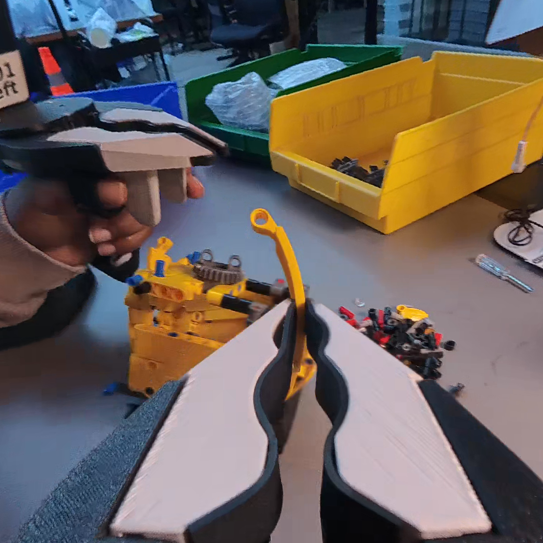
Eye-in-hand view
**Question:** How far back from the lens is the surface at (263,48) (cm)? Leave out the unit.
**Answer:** 411.9

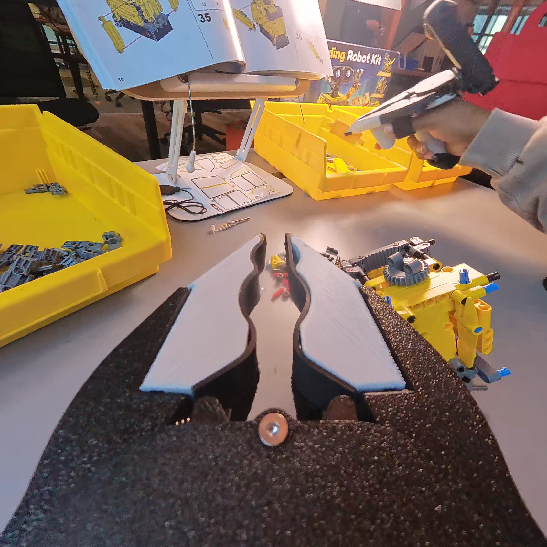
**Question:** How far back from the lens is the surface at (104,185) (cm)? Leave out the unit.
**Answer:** 29.1

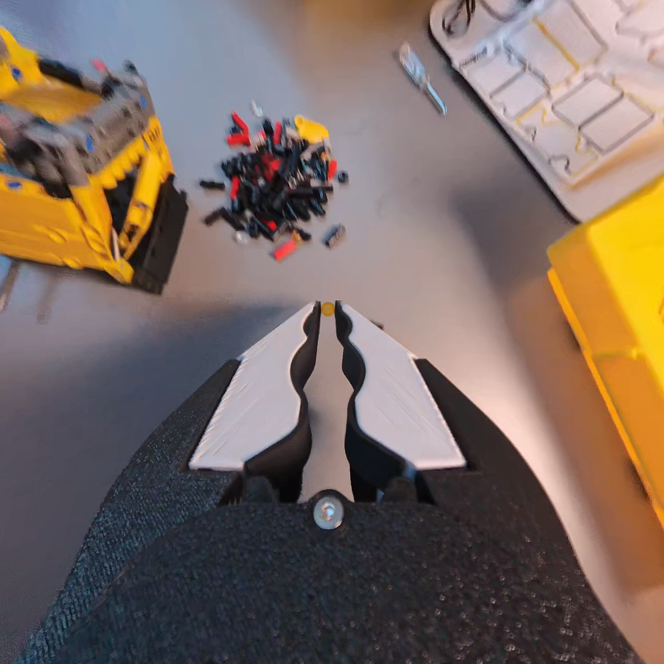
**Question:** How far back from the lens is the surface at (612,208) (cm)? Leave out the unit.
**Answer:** 12.6

